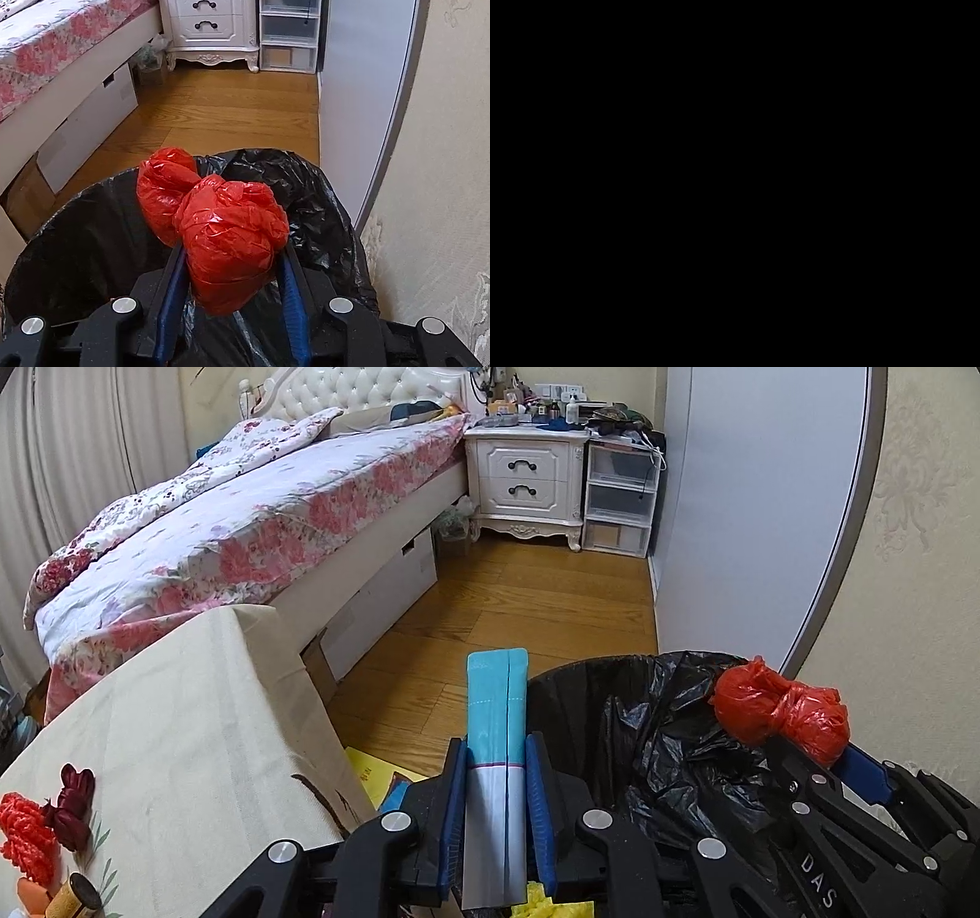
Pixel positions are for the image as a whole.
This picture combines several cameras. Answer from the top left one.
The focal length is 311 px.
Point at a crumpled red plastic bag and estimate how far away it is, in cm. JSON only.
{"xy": [229, 234], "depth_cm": 9.5}
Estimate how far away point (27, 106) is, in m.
0.77
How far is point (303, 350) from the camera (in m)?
0.06
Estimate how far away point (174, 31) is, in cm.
153.1
